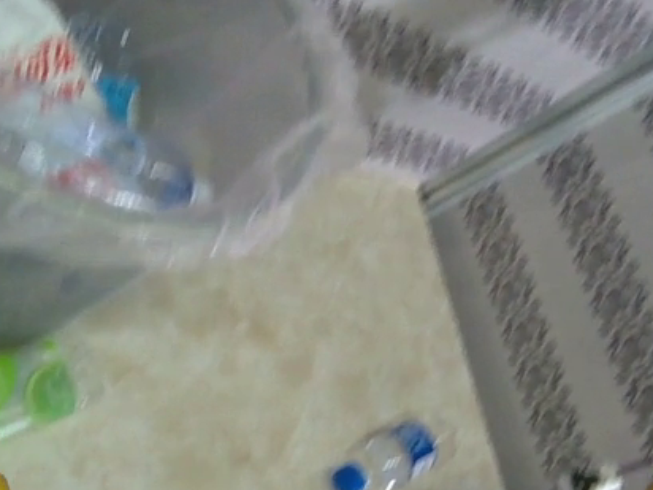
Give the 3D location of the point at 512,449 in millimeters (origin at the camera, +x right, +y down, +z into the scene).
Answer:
(251, 276, 825)

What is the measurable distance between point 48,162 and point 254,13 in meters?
0.163

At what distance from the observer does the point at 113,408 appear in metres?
0.508

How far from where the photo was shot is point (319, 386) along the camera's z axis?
0.662 m

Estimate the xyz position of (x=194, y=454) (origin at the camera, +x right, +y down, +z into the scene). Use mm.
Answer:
(-117, 184, 538)

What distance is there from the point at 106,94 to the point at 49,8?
0.074m

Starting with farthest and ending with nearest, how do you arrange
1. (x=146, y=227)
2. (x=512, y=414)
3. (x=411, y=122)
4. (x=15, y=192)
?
1. (x=512, y=414)
2. (x=411, y=122)
3. (x=146, y=227)
4. (x=15, y=192)

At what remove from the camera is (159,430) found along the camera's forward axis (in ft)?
1.726

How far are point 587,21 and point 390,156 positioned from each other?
28.6 cm

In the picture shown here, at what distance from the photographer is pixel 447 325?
852 mm

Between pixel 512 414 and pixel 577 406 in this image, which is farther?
pixel 512 414

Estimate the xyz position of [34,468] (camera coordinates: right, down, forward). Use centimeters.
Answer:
(-21.8, 16.6, 45.1)

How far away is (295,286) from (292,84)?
1.109 ft

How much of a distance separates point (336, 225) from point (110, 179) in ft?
1.408

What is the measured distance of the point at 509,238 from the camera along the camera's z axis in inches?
34.06

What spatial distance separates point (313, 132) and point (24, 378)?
0.852 ft

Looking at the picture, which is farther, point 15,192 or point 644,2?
point 644,2

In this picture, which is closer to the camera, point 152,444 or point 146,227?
point 146,227

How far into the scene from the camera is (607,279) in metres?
0.762

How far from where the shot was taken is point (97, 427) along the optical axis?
494 mm

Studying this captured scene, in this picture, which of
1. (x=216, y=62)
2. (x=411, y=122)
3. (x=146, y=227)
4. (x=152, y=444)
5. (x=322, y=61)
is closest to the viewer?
(x=146, y=227)

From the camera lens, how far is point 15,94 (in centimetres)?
35.1

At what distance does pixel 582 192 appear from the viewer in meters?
0.794
